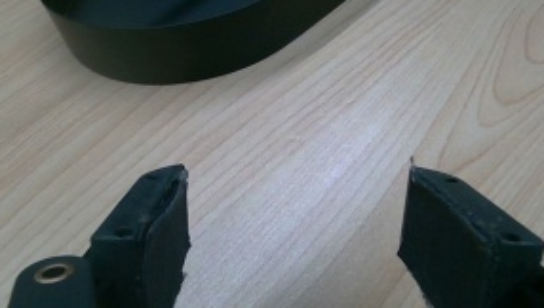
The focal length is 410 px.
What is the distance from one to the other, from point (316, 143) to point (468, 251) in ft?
0.309

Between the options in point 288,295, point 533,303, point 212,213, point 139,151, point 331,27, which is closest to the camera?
point 533,303

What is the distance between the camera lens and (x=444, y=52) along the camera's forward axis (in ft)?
0.625

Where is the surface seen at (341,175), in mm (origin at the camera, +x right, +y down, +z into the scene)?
(25, 8, 154)

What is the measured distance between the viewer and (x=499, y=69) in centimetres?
18.0

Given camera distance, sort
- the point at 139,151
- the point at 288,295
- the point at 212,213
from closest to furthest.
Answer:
the point at 288,295
the point at 212,213
the point at 139,151

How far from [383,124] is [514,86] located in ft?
0.189

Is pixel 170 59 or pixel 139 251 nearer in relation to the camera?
pixel 139 251

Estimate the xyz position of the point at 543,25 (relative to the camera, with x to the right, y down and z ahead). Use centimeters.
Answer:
(12.4, -5.8, 19.5)

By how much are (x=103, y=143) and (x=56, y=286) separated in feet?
0.398

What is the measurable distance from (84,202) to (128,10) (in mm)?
127

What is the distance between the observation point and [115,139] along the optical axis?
0.576 feet

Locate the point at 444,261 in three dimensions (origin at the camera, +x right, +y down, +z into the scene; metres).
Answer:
(0.034, 0.021, 0.082)

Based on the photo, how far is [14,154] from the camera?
0.175m

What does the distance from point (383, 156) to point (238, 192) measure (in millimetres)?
56

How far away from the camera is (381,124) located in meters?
0.167

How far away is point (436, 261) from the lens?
3.35 inches

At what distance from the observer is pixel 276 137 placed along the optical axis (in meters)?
0.168

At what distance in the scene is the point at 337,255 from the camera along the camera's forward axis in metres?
0.134

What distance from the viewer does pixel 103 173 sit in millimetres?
164

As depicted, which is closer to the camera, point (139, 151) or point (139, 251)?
point (139, 251)

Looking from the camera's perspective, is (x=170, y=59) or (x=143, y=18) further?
(x=143, y=18)

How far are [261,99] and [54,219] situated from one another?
9.7 centimetres
